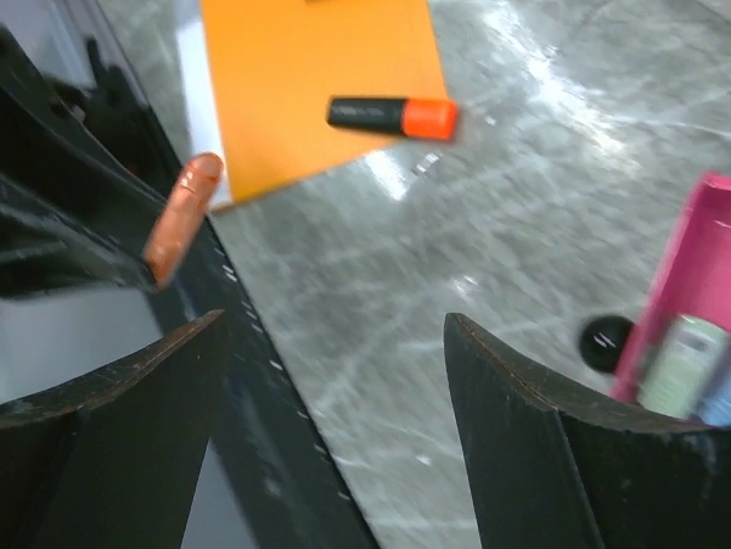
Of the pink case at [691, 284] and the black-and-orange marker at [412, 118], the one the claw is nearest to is the pink case.
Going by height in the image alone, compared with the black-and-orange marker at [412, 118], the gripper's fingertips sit lower.
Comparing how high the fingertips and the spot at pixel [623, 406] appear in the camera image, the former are higher.
